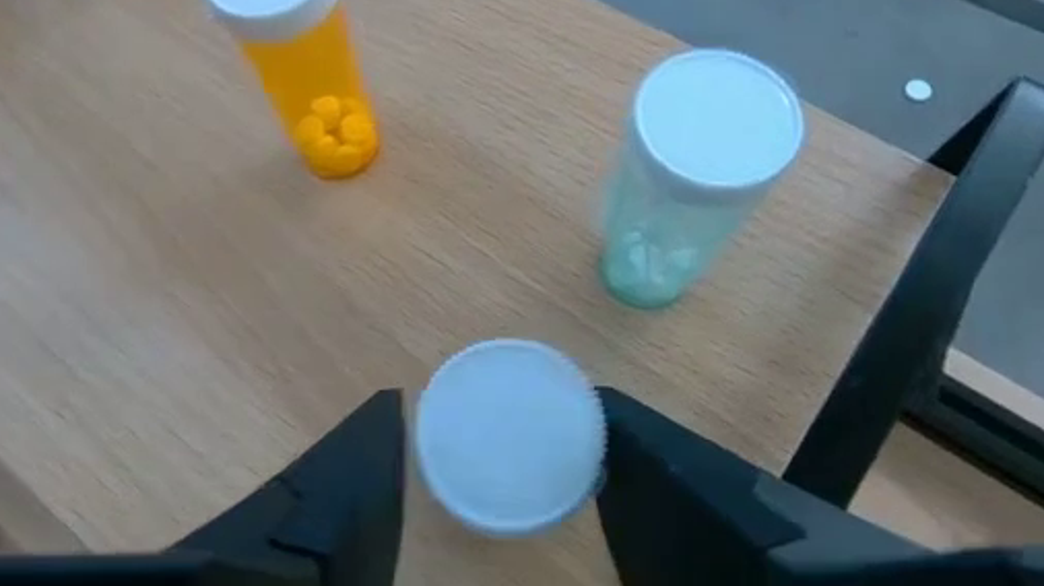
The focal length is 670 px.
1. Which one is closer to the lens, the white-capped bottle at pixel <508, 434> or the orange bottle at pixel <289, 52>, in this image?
The white-capped bottle.
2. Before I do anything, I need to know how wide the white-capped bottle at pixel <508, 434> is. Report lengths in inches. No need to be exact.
1 in.
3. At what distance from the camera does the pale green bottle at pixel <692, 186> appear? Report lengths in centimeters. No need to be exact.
10 cm.
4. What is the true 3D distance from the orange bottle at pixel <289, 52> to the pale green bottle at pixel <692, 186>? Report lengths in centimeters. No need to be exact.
8 cm.
